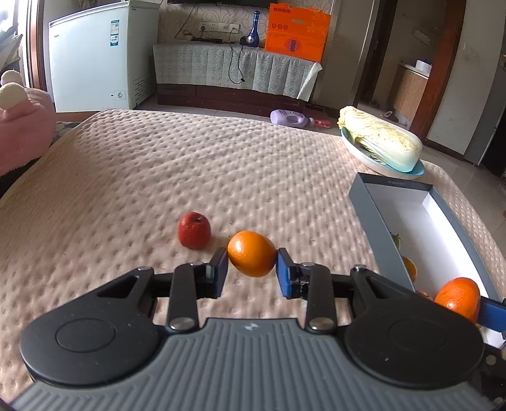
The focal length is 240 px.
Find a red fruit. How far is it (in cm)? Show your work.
Pixel: (194, 229)
Edge pixels: (194, 212), (194, 249)
Size in the image = 249 - 212 = 37 px
Real size ≈ 3.6 cm
Distance = focal length × real size / size in the image = 240 × 3.6 / 37 = 23.4 cm
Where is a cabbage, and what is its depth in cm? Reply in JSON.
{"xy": [398, 147], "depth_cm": 38.5}
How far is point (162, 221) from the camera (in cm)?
25.0
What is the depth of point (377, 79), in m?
2.775
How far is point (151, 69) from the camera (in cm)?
164.3
